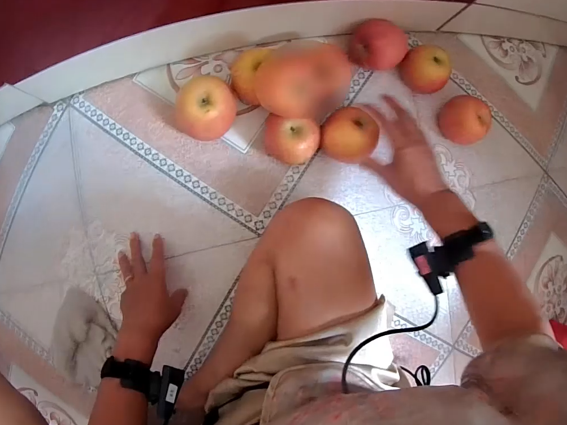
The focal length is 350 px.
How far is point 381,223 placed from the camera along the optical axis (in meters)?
0.567

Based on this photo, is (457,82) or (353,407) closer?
(353,407)

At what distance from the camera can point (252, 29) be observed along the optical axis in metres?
0.483

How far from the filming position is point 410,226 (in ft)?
1.859

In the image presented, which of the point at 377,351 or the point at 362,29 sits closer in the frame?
the point at 377,351

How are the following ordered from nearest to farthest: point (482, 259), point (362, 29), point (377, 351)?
1. point (482, 259)
2. point (377, 351)
3. point (362, 29)

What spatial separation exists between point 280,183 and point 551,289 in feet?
2.134

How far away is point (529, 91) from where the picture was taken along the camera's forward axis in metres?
0.586

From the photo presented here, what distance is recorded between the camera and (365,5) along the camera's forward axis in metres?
0.475

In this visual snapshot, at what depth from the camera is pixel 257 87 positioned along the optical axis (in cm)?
46.5

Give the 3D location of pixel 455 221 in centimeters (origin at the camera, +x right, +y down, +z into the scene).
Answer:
(20.4, 1.0, 38.0)

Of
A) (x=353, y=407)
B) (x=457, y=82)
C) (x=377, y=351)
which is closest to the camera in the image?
(x=353, y=407)

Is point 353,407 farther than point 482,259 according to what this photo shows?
No

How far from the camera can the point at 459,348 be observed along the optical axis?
0.584 metres

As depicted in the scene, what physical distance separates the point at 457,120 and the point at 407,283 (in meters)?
0.296

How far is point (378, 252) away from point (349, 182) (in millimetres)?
128

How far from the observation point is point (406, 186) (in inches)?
16.34

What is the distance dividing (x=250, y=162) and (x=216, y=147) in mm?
60

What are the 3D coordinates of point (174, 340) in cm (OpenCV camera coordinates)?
(-19.9, 22.1, 56.5)

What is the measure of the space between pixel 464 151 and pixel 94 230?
0.671 meters

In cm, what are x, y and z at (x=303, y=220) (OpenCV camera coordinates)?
(2.4, 1.0, 42.7)

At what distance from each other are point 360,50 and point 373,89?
0.241 feet

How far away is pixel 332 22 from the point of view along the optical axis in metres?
0.488
